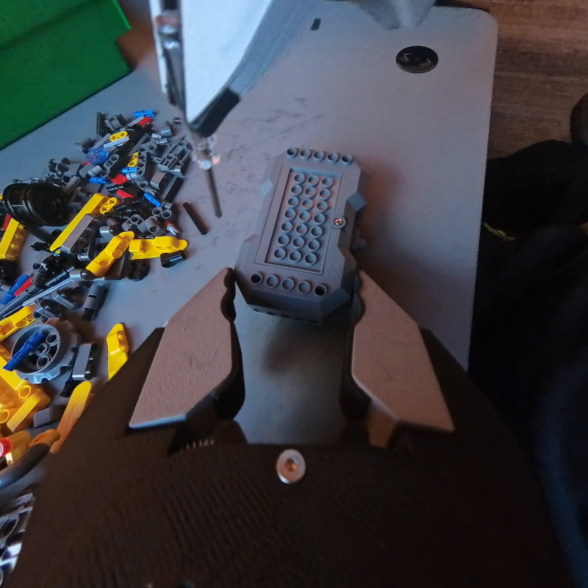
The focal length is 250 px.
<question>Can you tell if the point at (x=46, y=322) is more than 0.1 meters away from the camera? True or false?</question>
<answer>true</answer>
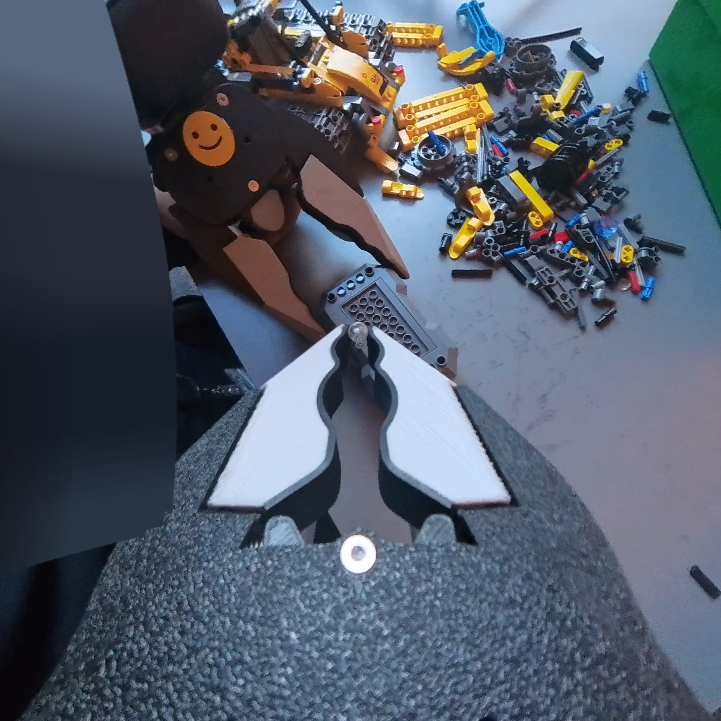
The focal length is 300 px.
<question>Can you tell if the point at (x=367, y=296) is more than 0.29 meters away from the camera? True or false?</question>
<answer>false</answer>
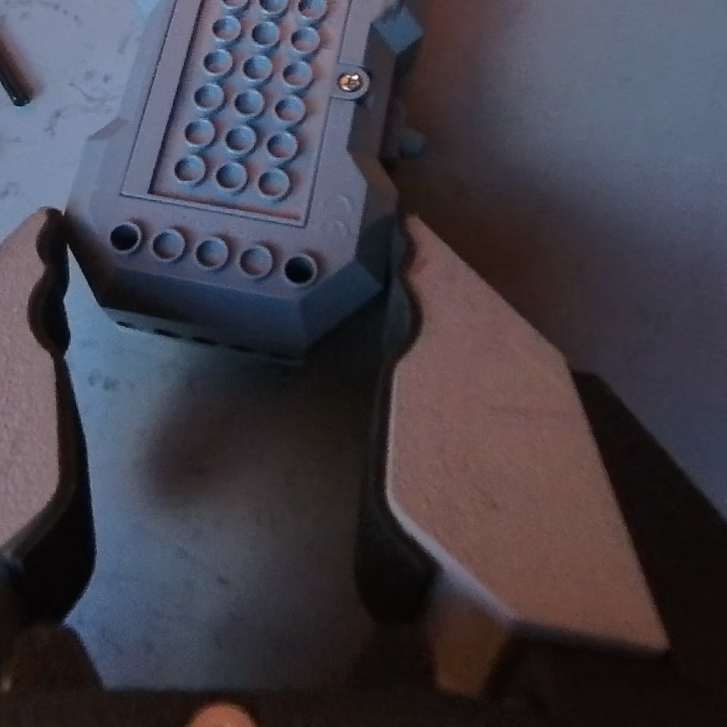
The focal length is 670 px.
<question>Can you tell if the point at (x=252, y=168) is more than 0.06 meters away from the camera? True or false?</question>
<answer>true</answer>
